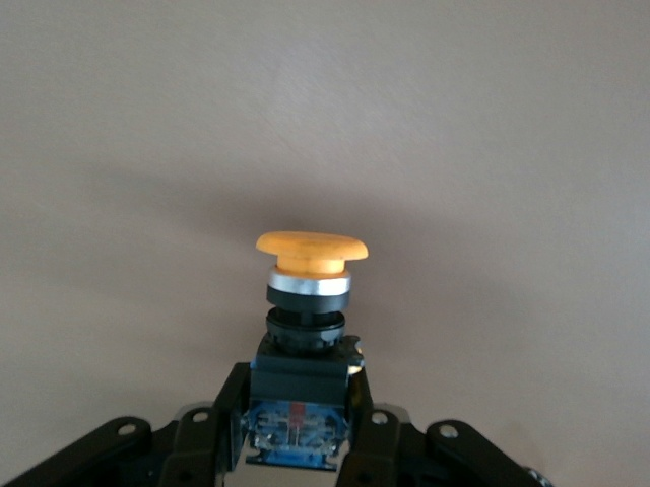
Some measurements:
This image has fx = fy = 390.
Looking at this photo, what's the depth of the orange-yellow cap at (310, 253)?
5.1 in.
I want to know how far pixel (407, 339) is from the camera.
10.4 in.
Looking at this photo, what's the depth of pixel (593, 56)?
8.8 in.
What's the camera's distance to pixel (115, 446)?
4.0 in.
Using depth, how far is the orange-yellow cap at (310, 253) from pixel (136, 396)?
8.8 in.
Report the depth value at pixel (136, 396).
10.9 in.
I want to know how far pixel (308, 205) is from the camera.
9.6 in.
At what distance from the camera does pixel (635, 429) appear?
11.1 in.
